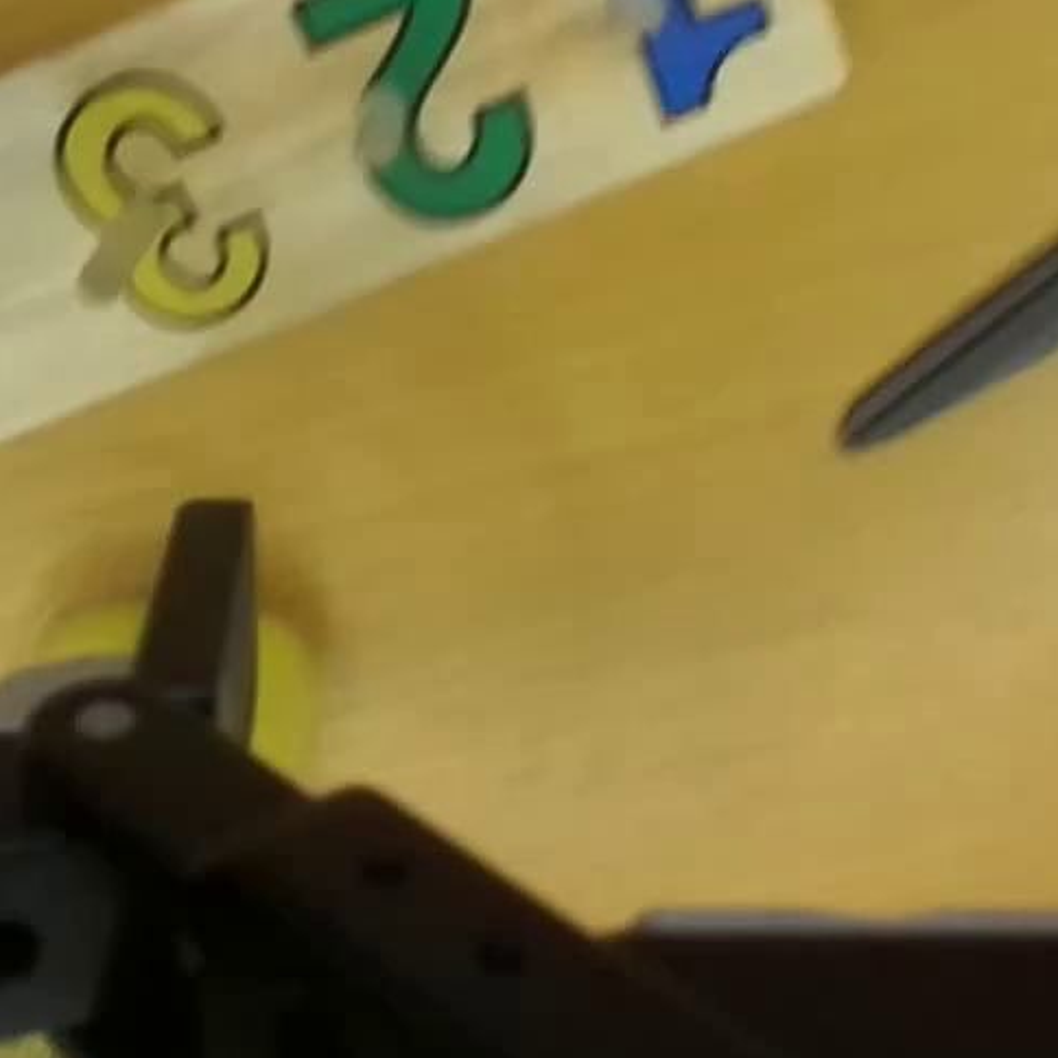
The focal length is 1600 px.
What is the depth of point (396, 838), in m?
0.10
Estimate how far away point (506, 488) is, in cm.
28.6
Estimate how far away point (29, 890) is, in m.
0.11
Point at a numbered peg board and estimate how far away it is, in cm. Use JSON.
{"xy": [272, 134], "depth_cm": 24.9}
